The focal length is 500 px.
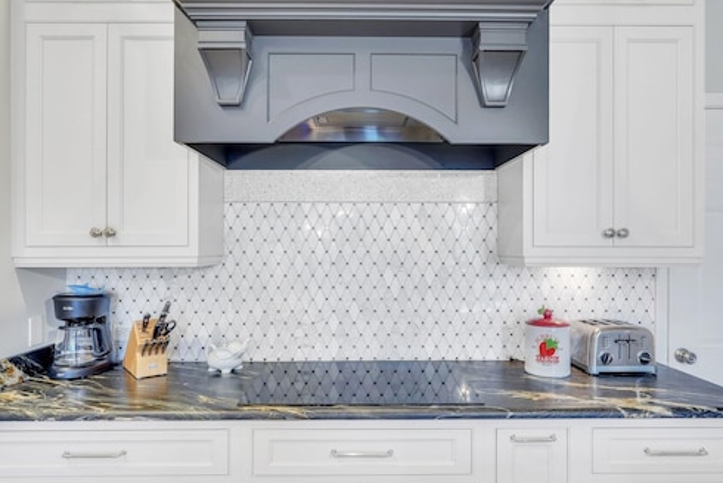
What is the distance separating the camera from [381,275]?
2168 millimetres

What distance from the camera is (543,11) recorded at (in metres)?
1.63

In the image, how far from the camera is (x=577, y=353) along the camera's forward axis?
201 cm

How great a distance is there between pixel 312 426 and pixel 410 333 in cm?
75

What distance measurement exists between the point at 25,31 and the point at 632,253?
2.37m

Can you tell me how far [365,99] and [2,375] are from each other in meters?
1.56

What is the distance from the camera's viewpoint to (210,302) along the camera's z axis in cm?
216

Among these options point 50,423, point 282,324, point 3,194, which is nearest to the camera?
point 50,423

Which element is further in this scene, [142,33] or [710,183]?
[710,183]

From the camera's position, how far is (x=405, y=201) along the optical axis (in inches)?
85.5

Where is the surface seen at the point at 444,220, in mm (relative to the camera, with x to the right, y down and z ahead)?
(361, -88, 2172)

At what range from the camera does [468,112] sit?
164cm

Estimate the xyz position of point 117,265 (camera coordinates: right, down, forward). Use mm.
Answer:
(-903, 88, 1857)

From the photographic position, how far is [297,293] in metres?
2.16

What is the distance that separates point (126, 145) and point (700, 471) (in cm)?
221

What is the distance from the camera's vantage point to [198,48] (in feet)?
5.05

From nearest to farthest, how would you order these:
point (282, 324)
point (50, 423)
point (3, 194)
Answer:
point (50, 423), point (3, 194), point (282, 324)

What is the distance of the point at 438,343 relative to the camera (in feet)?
7.09

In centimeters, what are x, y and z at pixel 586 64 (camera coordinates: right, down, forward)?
(83, -65, 185)

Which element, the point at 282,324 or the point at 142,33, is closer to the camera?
the point at 142,33

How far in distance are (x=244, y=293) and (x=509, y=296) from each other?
1.15m

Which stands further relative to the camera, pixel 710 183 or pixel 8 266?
pixel 710 183

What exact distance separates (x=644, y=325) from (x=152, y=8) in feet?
7.74
